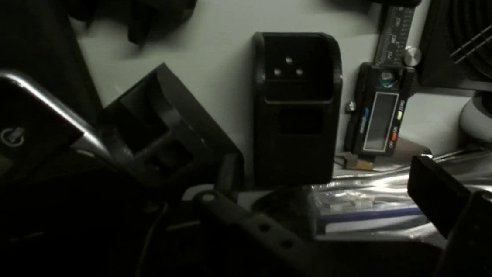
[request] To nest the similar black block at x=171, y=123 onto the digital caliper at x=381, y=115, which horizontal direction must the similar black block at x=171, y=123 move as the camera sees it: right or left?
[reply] Right
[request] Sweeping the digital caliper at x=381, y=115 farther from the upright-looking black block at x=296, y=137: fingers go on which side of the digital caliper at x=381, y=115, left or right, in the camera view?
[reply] Left
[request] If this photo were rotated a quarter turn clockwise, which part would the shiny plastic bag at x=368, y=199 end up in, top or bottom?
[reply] Bottom
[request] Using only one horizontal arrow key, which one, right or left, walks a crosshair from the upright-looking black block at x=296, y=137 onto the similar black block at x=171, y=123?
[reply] Left
